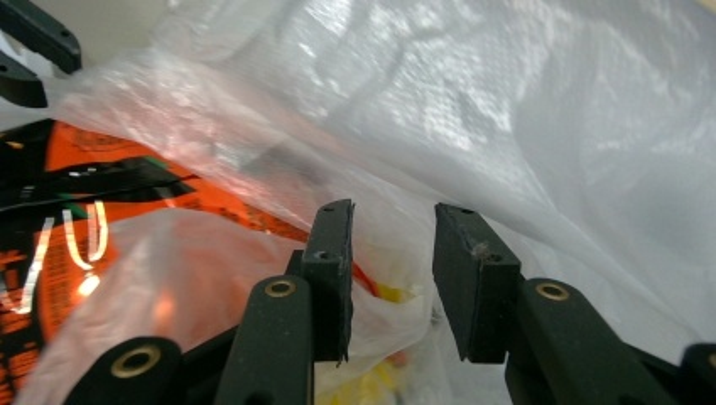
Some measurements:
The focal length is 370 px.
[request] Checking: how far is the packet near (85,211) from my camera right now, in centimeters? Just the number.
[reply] 12.7
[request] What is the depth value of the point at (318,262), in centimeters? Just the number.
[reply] 6.7
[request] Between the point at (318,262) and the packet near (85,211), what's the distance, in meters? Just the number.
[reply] 0.107
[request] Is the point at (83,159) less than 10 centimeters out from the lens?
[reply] no
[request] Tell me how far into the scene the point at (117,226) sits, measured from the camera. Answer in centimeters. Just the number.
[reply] 12.8
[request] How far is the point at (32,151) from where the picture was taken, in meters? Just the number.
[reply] 0.138
